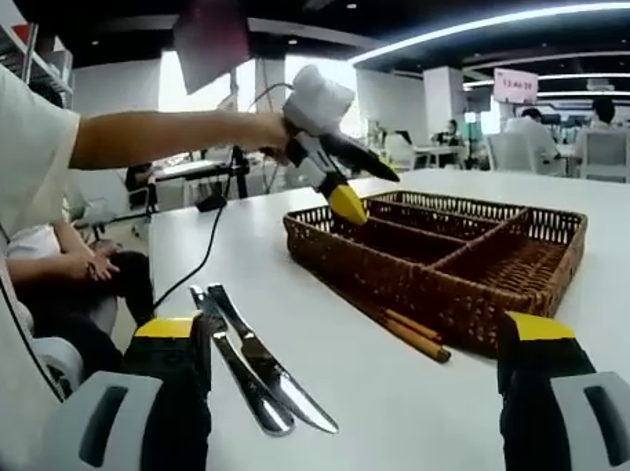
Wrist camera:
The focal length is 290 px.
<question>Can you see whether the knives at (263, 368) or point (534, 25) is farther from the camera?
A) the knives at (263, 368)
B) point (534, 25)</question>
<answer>B</answer>
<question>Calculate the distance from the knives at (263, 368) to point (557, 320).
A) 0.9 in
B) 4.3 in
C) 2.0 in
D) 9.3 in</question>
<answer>D</answer>
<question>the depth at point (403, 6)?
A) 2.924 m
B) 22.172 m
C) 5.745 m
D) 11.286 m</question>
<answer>A</answer>
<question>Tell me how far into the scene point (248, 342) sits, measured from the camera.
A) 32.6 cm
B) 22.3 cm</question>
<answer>B</answer>
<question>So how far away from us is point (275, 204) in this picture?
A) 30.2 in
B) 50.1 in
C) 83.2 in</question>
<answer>A</answer>
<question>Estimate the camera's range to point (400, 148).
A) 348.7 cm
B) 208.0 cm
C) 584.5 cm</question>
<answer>A</answer>
